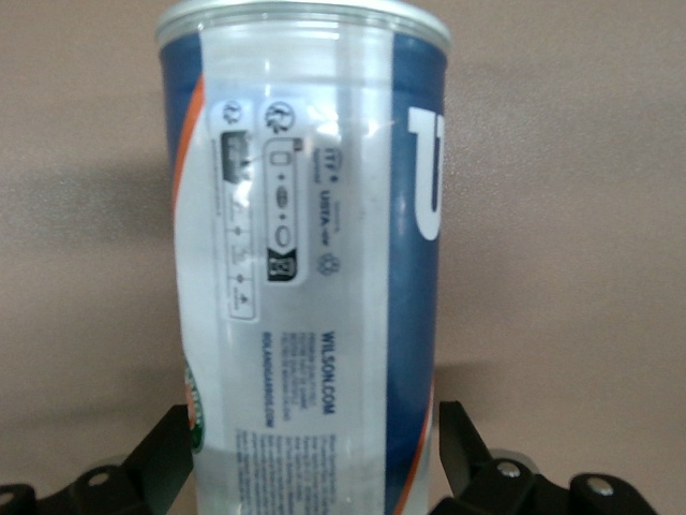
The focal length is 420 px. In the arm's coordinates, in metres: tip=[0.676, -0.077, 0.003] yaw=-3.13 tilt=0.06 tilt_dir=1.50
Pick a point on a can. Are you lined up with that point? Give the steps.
Can: at (306, 126)
Spot straight below the gripper: (319, 397)
Gap right in the picture ≈ 0.003 m
Gap up in the picture ≈ 0.100 m
Picture right, in the arm's axes = (cos(yaw), sin(yaw)) = (cos(-3.13), sin(-3.13)) = (-1.000, -0.012)
Picture up, in the arm's axes = (-sin(yaw), cos(yaw)) = (0.012, -1.000)
Move = gap right · picture right + gap up · picture up = 0.003 · (-1.000, -0.012) + 0.100 · (0.012, -1.000) = (-0.002, -0.100) m
Target = tip + move = (0.676, -0.077) + (-0.002, -0.100) = (0.674, -0.177) m
Length of the move = √((-0.002)² + (-0.100)²) = 0.100 m
Lined up (within 0.02 m)? 0.100 ≥ 0.02, so no
